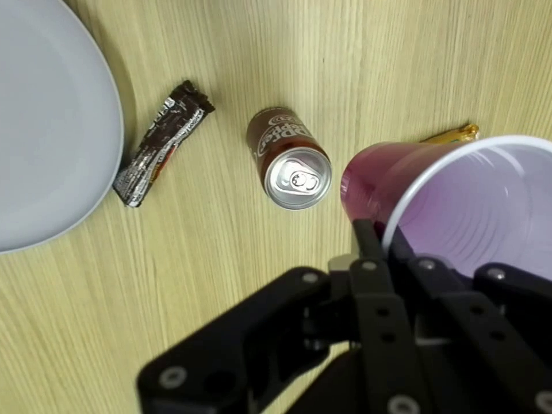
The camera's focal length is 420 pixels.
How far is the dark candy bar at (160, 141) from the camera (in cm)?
39.5
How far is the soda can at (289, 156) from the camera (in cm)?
32.6
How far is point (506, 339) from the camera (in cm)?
8.8
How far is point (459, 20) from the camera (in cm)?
39.6
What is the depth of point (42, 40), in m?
0.331
